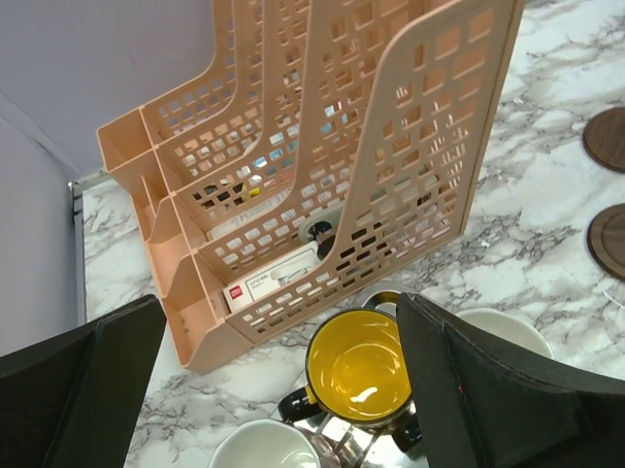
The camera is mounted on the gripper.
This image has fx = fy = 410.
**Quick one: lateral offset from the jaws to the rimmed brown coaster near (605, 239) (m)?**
right 0.307 m

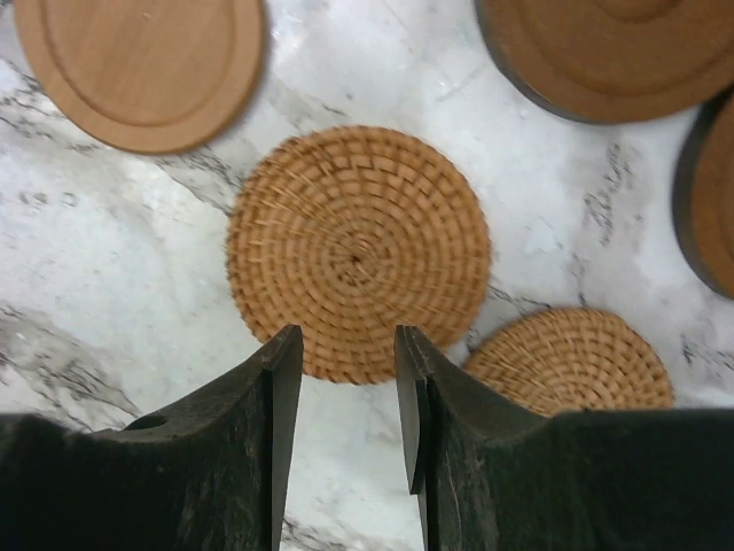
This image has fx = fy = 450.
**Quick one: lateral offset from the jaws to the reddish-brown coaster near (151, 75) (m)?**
left 0.072 m

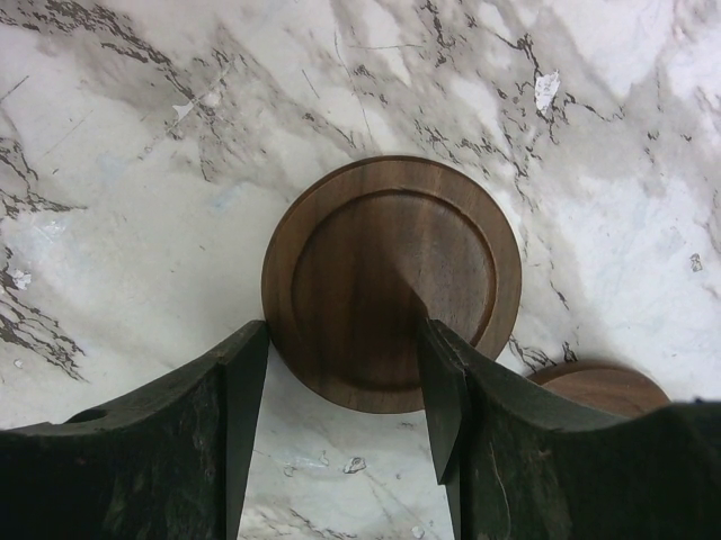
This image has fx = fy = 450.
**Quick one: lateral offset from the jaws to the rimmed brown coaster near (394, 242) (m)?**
right 0.018 m

